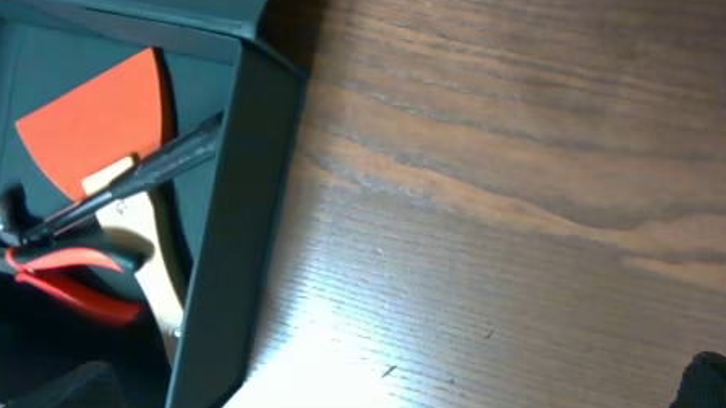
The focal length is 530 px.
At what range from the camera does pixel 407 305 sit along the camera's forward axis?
28.3 cm

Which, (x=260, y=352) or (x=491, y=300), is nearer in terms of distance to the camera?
(x=491, y=300)

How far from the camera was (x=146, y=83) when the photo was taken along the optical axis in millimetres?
291

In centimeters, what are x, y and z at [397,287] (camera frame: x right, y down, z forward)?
(1.9, 4.5, 28.3)

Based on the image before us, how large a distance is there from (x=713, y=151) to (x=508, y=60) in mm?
108

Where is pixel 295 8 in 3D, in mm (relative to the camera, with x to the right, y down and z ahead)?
(-36, -105, 285)

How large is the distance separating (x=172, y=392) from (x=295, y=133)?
0.469ft

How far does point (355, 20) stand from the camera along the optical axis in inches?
11.00

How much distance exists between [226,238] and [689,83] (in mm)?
233

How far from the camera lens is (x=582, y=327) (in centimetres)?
26.7

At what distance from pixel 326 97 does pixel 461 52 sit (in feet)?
0.244

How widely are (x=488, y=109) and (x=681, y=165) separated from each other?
0.320ft

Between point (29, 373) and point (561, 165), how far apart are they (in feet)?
0.970

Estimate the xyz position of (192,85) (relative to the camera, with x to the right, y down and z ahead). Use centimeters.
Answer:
(-9.5, -6.7, 29.5)

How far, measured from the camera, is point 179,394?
231 mm

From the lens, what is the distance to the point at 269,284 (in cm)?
29.6

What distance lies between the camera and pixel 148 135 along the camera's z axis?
0.290 m

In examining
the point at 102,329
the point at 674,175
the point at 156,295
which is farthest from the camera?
the point at 102,329

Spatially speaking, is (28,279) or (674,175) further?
(28,279)

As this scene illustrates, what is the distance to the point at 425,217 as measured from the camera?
279mm

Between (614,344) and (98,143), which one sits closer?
(614,344)

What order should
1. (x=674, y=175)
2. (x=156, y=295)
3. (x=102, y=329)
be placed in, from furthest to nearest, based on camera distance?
(x=102, y=329), (x=156, y=295), (x=674, y=175)

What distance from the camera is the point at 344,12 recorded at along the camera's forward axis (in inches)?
11.03
